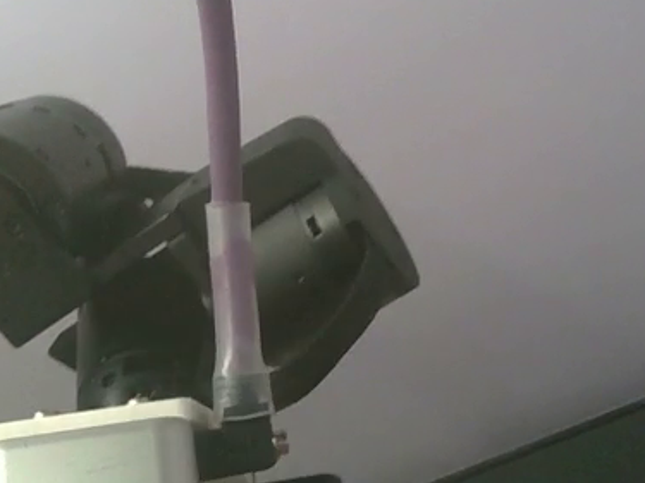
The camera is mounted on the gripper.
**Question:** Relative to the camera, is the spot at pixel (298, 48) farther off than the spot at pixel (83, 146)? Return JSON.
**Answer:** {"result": true}

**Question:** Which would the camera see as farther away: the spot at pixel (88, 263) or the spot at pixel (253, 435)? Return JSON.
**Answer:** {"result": "spot at pixel (88, 263)"}

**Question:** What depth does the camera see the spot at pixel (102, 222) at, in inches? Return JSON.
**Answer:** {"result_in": 9.9}

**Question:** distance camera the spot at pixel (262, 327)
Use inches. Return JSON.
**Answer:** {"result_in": 9.2}

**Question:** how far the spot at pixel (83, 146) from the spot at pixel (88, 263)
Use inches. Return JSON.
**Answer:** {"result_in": 2.0}

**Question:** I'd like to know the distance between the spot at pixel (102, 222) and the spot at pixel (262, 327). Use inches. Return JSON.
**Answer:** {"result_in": 2.7}

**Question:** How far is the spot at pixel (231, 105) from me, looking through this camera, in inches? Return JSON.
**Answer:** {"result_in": 6.6}

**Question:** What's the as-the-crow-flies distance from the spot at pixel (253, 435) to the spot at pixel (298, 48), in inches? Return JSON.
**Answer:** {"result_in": 18.7}

